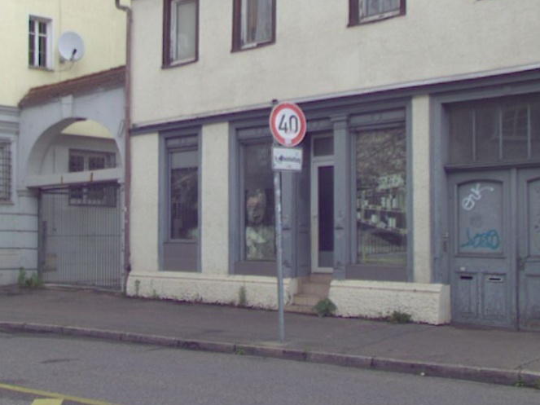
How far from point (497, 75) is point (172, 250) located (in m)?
7.35

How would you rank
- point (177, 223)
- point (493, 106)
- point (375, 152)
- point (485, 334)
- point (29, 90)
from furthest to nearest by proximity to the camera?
1. point (29, 90)
2. point (177, 223)
3. point (375, 152)
4. point (493, 106)
5. point (485, 334)

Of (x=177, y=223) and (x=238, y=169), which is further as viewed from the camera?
(x=177, y=223)

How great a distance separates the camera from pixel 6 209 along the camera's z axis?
20.2 metres

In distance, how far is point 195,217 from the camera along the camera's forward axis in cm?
1653

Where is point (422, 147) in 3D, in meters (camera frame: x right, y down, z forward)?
(2.32, -0.82, 13.04)

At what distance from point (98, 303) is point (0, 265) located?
4938 mm

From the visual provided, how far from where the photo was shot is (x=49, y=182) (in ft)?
64.1

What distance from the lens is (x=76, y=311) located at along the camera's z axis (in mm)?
14804

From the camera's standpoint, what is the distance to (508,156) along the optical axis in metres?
15.0

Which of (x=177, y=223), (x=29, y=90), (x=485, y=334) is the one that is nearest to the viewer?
(x=485, y=334)

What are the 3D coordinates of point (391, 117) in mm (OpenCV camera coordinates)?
(1915, -1331, 13499)

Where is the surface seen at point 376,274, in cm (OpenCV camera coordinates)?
(169, 114, 1350)

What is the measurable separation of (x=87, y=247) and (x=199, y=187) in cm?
714

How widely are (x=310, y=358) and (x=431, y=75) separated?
501 centimetres

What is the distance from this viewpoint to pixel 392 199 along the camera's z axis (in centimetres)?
1362

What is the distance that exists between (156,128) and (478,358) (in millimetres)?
9152

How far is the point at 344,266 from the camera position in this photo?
13.9m

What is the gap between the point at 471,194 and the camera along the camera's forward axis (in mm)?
12789

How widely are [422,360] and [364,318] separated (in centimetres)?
369

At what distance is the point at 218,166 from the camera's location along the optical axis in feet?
51.6

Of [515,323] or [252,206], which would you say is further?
[252,206]

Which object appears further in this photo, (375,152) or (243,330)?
(375,152)
